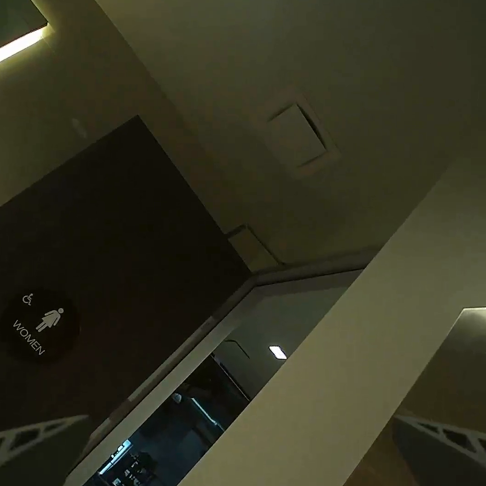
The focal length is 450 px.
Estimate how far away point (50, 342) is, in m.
1.71
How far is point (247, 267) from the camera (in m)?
2.20
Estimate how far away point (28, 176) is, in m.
1.85
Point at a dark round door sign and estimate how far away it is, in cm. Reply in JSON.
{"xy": [38, 322], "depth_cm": 168.7}
